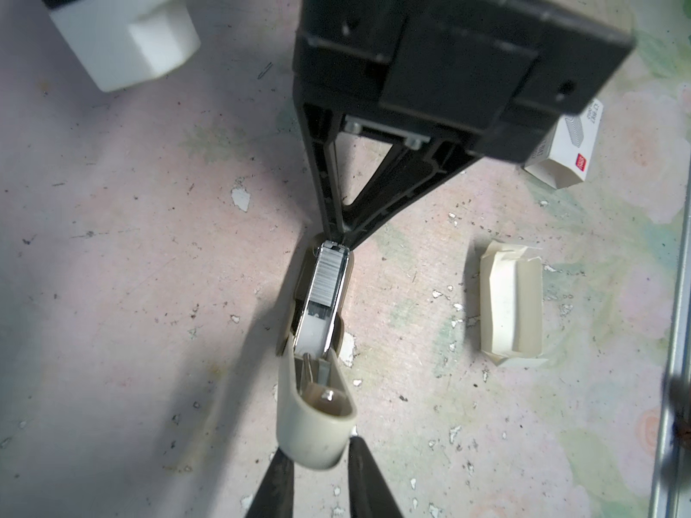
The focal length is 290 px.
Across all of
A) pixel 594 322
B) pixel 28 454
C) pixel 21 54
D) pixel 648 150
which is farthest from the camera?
pixel 648 150

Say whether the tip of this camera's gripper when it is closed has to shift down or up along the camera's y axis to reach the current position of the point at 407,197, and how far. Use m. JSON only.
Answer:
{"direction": "up", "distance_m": 0.081}

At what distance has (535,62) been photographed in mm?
63

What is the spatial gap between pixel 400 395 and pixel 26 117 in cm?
23.3

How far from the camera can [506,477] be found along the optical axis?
0.569ft

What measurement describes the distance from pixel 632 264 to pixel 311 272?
23.1cm

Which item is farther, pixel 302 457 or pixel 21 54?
pixel 21 54

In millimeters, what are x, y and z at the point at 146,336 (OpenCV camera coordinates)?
(-98, 36, 132)

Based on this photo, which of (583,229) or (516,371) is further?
(583,229)

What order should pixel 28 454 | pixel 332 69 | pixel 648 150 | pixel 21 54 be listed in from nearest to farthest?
1. pixel 332 69
2. pixel 28 454
3. pixel 21 54
4. pixel 648 150

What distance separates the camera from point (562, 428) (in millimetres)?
189

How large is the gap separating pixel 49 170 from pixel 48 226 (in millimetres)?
26

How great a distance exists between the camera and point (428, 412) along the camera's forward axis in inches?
6.54

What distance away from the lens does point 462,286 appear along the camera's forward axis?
18.4cm

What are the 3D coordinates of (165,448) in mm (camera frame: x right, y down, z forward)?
(-87, 85, 127)

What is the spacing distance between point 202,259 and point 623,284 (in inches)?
10.90

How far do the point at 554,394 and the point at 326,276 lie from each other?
0.543ft

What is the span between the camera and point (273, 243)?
15.6cm

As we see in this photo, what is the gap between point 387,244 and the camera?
0.573ft

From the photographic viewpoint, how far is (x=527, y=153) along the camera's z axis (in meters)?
0.081

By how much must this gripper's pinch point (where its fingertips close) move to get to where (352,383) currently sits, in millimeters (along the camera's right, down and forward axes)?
(12, 6, 67)

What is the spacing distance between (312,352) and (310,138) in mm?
87

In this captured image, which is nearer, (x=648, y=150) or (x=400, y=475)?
(x=400, y=475)

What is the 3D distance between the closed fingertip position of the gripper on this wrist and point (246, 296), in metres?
0.083

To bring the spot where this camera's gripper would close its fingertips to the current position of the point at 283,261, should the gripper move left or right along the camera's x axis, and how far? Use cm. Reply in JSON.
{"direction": "left", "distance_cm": 2.5}

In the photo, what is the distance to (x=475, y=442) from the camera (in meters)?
0.171

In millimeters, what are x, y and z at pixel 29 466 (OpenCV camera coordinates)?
(-142, 86, 111)
